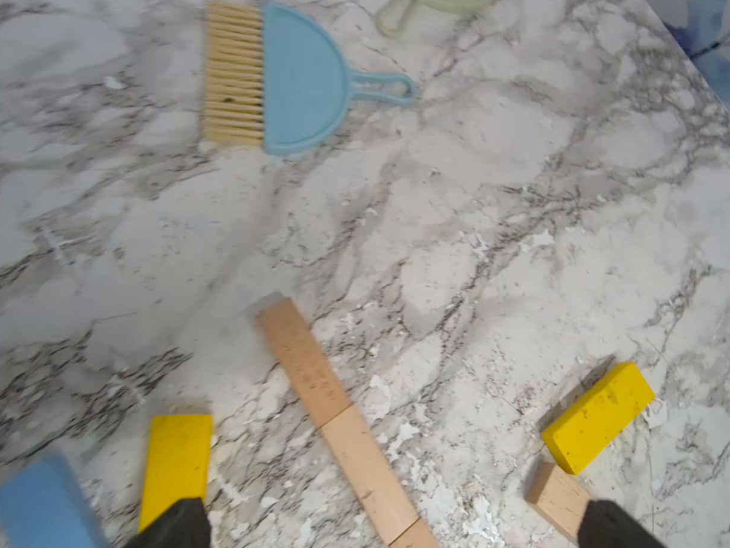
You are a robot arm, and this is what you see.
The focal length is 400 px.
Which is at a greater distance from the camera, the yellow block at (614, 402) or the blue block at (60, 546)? yellow block
